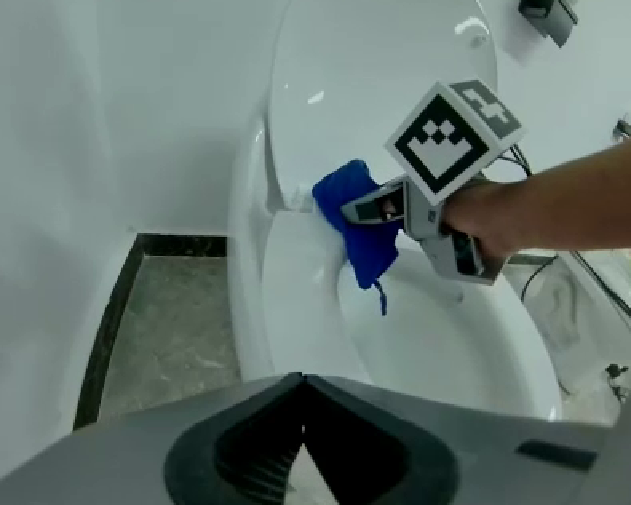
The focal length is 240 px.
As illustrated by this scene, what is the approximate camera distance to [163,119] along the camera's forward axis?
0.466 meters

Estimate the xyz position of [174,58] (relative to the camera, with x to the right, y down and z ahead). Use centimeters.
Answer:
(-29.5, -42.3, 38.8)

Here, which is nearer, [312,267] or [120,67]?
[312,267]

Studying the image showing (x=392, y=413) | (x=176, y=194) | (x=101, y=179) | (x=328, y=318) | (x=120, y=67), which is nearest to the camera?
(x=392, y=413)

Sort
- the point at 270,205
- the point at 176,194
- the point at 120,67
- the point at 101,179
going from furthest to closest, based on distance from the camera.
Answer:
1. the point at 176,194
2. the point at 101,179
3. the point at 120,67
4. the point at 270,205

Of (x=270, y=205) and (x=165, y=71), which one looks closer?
(x=270, y=205)

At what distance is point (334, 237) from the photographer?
0.292m

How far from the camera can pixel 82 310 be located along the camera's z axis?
384mm

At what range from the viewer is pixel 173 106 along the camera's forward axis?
0.455m

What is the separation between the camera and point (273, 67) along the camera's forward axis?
0.232m

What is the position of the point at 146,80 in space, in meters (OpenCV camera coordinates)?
(-0.370, -0.388, 0.398)

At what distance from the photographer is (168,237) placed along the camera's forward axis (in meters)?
0.670

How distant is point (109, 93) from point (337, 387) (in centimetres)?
70.3

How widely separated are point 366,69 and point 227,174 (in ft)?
1.470

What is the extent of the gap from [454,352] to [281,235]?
341 millimetres

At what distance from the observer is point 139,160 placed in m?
0.510

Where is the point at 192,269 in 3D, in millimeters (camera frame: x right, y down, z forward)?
(-383, 52, 696)

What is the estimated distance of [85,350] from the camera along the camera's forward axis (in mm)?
362

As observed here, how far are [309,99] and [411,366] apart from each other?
450 millimetres

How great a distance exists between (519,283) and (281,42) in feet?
5.454

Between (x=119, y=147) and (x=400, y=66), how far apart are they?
0.640 metres

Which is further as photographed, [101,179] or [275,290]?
[101,179]

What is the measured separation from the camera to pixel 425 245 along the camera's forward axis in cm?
21.7
